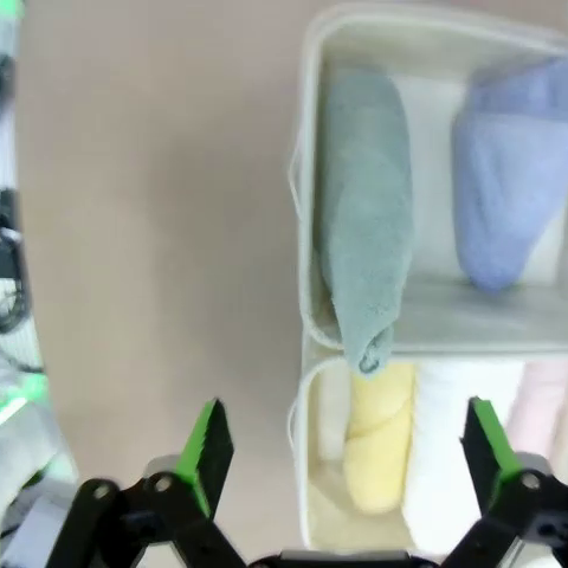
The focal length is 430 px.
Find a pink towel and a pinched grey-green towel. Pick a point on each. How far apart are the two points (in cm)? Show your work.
Pink towel: at (535, 413), depth ≈ 39.9 cm
Pinched grey-green towel: at (365, 160), depth ≈ 29.5 cm
Offset across the image ≈ 28.3 cm
Depth offset = 39.9 - 29.5 = 10.4 cm
Straight-line distance = √(offset across the image² + depth offset²) = √(28.3² + 10.4²) = 30.2 cm
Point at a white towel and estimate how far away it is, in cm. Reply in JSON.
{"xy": [440, 509], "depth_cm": 37.2}
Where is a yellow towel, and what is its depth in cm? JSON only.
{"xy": [380, 425], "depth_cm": 39.5}
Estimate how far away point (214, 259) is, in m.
0.411
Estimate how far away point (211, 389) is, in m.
0.457
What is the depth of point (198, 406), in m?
0.463
